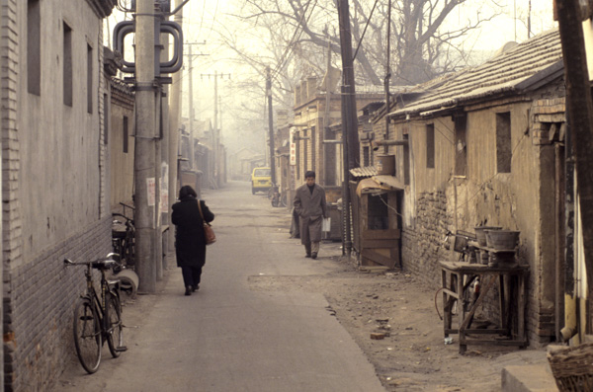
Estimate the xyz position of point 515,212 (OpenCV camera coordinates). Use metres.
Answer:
(2.60, 0.20, 9.73)

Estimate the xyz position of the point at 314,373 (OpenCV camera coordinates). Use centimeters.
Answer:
(18, 173, 796)

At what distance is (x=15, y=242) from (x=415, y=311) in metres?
7.09

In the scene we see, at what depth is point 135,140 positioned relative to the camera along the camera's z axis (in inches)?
517

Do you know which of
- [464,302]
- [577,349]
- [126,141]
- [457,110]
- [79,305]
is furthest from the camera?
[126,141]

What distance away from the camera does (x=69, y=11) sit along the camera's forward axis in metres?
8.96

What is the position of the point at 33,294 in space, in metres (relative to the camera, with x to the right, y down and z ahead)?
(-2.06, 0.77, 6.41)

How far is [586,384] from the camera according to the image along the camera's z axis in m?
5.38

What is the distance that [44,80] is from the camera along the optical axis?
7215mm

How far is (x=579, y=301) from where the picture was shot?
766 centimetres

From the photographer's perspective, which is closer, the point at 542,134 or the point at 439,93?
the point at 542,134

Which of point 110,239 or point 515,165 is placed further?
point 110,239

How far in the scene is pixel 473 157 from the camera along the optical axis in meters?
11.4

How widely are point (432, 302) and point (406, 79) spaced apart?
27.1 m

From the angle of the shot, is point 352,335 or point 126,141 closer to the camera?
point 352,335

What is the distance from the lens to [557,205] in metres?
8.77

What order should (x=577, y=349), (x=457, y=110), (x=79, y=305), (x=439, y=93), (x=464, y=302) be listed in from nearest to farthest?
(x=577, y=349) → (x=79, y=305) → (x=464, y=302) → (x=457, y=110) → (x=439, y=93)

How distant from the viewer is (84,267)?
30.9 ft

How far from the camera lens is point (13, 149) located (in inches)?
229

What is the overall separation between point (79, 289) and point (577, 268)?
206 inches

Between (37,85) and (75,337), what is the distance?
2311 mm

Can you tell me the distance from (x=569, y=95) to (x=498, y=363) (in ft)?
13.1

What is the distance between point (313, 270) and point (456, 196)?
4839 mm
